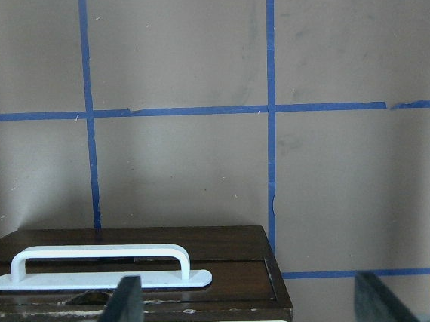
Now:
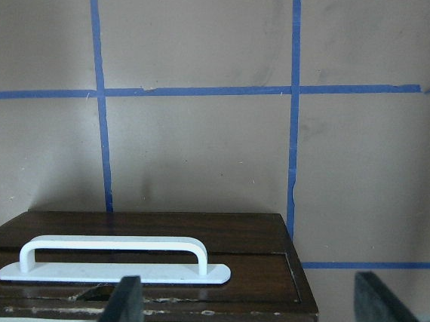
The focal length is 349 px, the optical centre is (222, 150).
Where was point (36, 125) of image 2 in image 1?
[28, 146]
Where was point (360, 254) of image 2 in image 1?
[339, 263]
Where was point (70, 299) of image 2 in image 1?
[59, 304]
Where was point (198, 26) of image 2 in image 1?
[180, 52]
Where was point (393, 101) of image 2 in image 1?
[361, 117]
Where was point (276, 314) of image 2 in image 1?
[253, 310]
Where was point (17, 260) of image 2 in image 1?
[8, 272]
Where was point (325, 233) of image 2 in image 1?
[305, 243]
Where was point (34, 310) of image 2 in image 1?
[25, 314]
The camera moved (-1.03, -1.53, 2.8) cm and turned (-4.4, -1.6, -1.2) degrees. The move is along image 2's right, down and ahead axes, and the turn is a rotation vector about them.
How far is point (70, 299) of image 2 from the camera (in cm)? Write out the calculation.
Match in image 1: (59, 304)
Lens distortion: small
Without the rotation = (59, 304) rotated by (4.4, 1.6, 1.2) degrees = (73, 268)
Disparity in y = 268 - 299 = -31 px
Pixels from centre = 268 - 150 = 118 px
Depth = (focal length · move down - pixels from centre · move ahead) / disparity = (349 · (-1.53) - 118 · 2.8) / (-31) = (-533.97 - 330.4) / (-31) = -864.37 / (-31) = 27.9 cm
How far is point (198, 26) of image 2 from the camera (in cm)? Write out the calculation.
Match in image 1: (180, 52)
Lens distortion: small
Without the rotation = (180, 52) rotated by (4.4, 1.6, 1.2) degrees = (191, 22)
Disparity in x = 191 - 198 = -7 px, too small to triangulate
Estimated depth ≈ 42.7 cm
